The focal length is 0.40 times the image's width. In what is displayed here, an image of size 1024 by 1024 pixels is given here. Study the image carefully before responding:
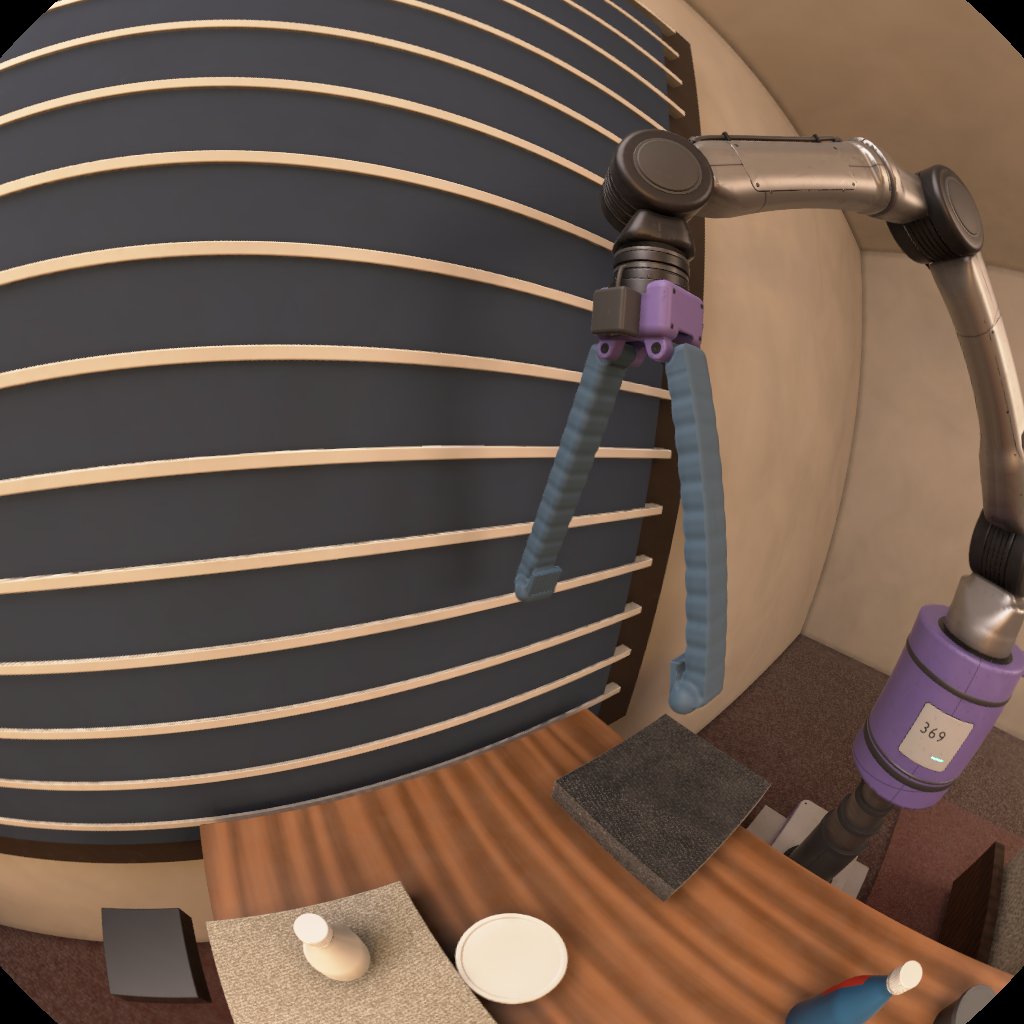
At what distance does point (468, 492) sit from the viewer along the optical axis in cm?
49.8

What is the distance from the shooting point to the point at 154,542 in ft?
0.99

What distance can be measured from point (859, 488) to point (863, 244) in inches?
63.38

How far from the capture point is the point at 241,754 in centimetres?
40.1

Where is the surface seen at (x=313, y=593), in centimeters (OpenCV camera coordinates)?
(-22.2, 9.1, 41.8)

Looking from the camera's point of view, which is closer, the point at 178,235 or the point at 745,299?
the point at 178,235

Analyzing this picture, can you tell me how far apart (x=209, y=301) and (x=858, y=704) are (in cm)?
288.2

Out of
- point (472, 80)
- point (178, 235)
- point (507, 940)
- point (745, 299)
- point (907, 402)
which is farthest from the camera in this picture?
point (907, 402)

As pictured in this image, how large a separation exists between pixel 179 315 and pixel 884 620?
324.6 cm

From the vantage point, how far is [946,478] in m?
1.45

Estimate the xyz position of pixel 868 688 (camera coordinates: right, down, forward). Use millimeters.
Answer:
(2167, 1073, 1678)

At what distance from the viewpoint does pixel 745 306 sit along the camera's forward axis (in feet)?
2.77

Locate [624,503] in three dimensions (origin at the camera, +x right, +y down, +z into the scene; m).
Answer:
(0.188, -0.014, 0.671)

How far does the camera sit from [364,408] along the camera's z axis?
39.8 centimetres

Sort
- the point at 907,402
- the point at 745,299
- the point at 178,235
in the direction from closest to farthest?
1. the point at 178,235
2. the point at 745,299
3. the point at 907,402

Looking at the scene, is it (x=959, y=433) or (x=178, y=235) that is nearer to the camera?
(x=178, y=235)

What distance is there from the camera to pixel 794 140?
0.22 metres

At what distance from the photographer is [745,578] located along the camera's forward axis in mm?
1256

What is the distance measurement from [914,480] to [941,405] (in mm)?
501

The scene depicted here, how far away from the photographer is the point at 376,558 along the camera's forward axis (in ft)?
1.48

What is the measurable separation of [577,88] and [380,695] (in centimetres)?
94.5

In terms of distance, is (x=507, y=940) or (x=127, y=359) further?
(x=507, y=940)

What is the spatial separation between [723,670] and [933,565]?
2.71m
